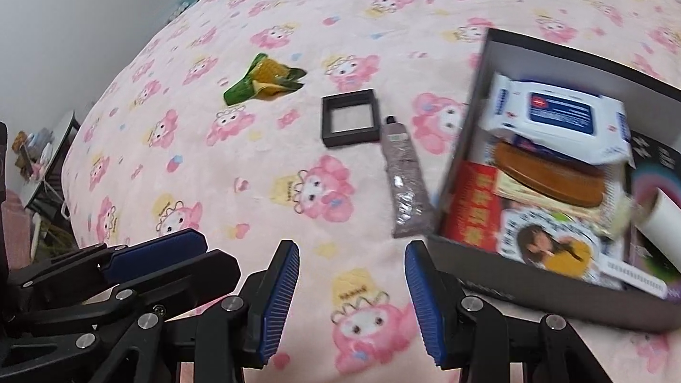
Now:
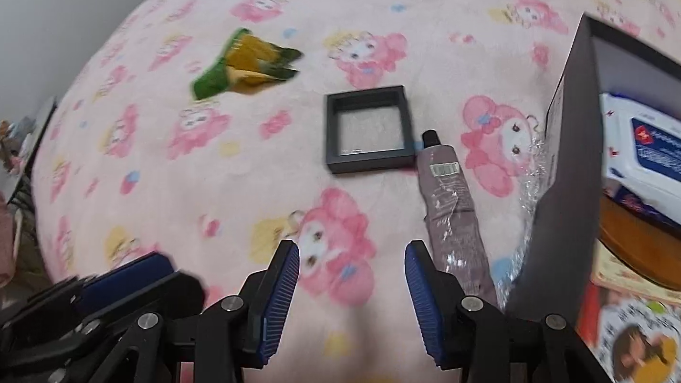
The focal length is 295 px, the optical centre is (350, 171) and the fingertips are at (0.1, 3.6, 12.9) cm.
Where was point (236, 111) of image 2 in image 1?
[259, 111]
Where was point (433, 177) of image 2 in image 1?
[389, 142]
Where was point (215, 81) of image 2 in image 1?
[243, 91]
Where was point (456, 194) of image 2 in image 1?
[403, 150]
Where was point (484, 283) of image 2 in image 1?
[424, 204]
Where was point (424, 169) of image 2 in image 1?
[384, 137]
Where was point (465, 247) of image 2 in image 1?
[409, 181]
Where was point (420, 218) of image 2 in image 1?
[383, 169]
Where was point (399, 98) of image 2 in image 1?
[370, 97]
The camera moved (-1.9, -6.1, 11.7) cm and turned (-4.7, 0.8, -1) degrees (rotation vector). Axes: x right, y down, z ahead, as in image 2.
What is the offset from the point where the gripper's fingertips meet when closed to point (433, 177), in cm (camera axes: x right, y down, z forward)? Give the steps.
Match in image 1: (389, 142)
Lens distortion: small
Corrected for the turn = (389, 142) rotated by (4.7, -0.8, 1) degrees = (386, 118)
Disparity in y = 118 − 177 = -59 px
Pixels from centre = 118 − 171 = -53 px
Depth = (focal length × move down − pixels from centre × move ahead) / disparity = (295 × (-6.1) − (-53) × 11.7) / (-59) = (-1799.5 − (-620.1)) / (-59) = -1179.4 / (-59) = 20.0 cm
Right of the camera = (x − centre x) × depth / focal length = (433 − 350) × 20.0 / 295 = 5.6 cm
Down from the camera = (y − centre y) × depth / focal length = (177 − 171) × 20.0 / 295 = 0.4 cm
Offset = (right, down, depth) − fingertips = (5.6, 0.4, 20.0) − (0.1, 3.6, 12.9) = (5.5, -3.2, 7.1) cm
Is that point where the fingertips would close? no
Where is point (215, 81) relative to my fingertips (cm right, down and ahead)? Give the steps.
Match in image 1: (243, 91)
Lens distortion: too large to triangulate
Depth ≈ 29.9 cm
Right of the camera ≈ -15.4 cm
Down from the camera ≈ -10.2 cm
Offset = (right, down, depth) − fingertips = (-15.4, -10.2, 29.9) − (0.1, 3.6, 12.9) = (-15.5, -13.8, 17.0) cm
Is that point where the fingertips would close? no
